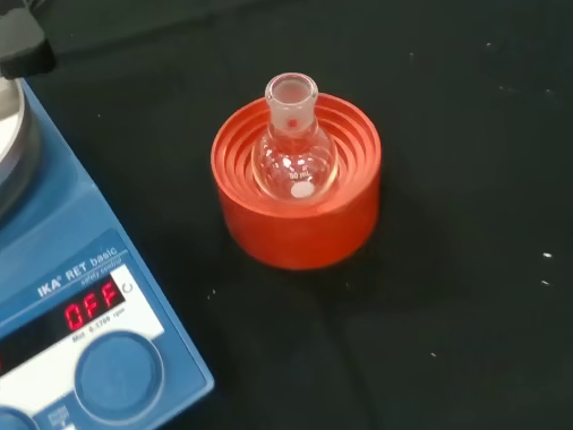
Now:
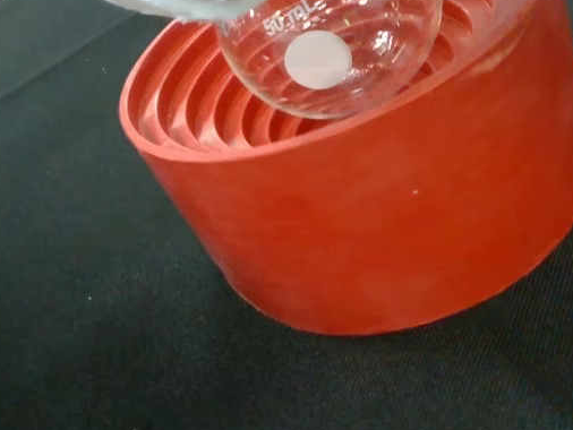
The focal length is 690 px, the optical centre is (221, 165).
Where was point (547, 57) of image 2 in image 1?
[361, 207]
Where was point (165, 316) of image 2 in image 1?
[199, 231]
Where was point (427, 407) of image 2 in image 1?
[286, 296]
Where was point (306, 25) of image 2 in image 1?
[291, 165]
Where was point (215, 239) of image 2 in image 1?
[234, 221]
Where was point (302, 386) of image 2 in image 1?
[248, 277]
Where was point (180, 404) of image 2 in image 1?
[202, 269]
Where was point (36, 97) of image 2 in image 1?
[128, 54]
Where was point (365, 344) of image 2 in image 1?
[273, 269]
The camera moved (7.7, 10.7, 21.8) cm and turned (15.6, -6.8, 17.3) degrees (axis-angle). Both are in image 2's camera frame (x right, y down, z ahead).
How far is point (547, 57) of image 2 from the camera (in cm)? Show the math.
In image 1: (361, 207)
Lens distortion: small
Corrected for the turn = (361, 207) rotated by (-15.6, 6.8, -17.3) degrees = (493, 344)
Disparity in y = 344 - 57 = 287 px
Pixels from centre = 344 - 165 = 179 px
Depth = (focal length * move down - pixels from centre * move ahead) / disparity = (690 * 10.7 - 179 * 21.8) / 287 = (7383 - 3902.2) / 287 = 3480.8 / 287 = 12.1 cm
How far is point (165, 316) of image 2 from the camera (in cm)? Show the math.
In image 1: (199, 231)
Lens distortion: small
Corrected for the turn = (199, 231) rotated by (-15.6, 6.8, -17.3) degrees = (333, 420)
Disparity in x = 333 - 165 = 168 px
Pixels from centre = 333 - 221 = 112 px
Depth = (focal length * move right - pixels from centre * move ahead) / disparity = (690 * 7.7 - 112 * 21.8) / 168 = (5313 - 2441.6) / 168 = 2871.4 / 168 = 17.1 cm
